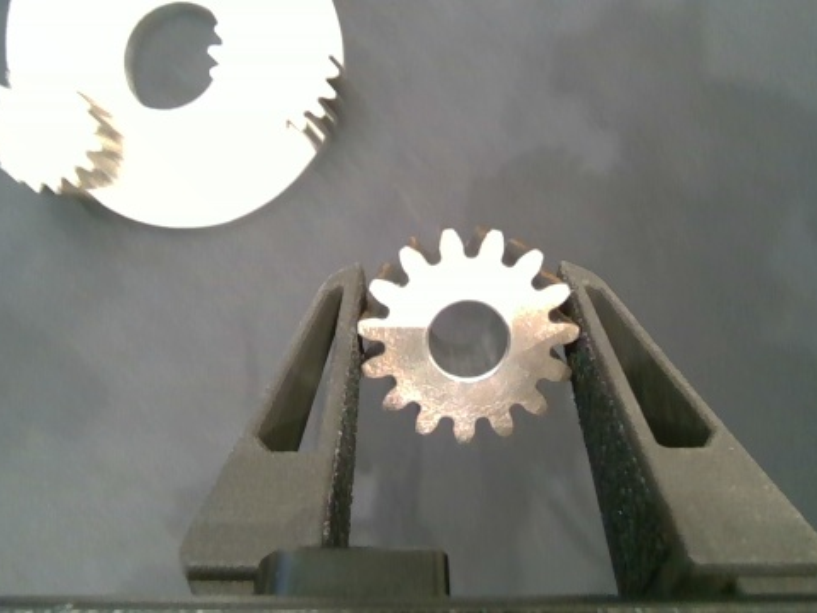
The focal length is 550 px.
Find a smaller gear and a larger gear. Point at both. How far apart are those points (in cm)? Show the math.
Smaller gear: pixel (53, 145), depth: about 21.0 cm
Larger gear: pixel (462, 280), depth: about 10.1 cm
Gap in the image plane: about 15.6 cm
Depth gap = 21.0 - 10.1 = 10.9 cm
Straight-line distance = sqrt(gap in the image plane^2 + depth gap^2) = sqrt(15.6^2 + 10.9^2) = 19.0 cm
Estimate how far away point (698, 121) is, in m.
0.229
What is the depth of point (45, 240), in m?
0.249
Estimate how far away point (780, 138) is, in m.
0.228
